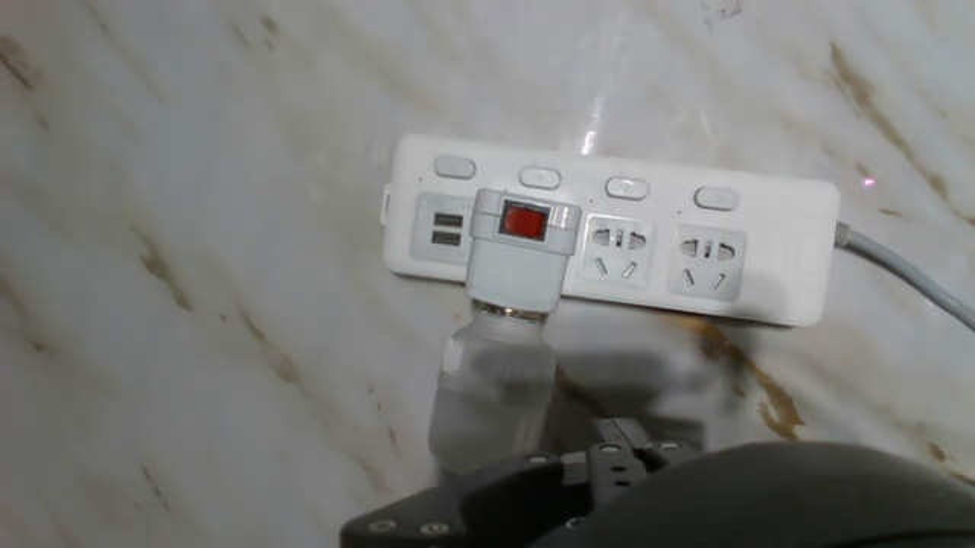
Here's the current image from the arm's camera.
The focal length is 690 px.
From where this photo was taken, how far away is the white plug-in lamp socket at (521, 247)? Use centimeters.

27.1 centimetres

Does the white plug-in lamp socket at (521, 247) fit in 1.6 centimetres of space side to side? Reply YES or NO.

NO

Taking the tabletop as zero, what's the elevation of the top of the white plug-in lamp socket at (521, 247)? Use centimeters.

9.6 centimetres

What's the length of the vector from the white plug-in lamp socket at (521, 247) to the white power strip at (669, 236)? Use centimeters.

9.3 centimetres

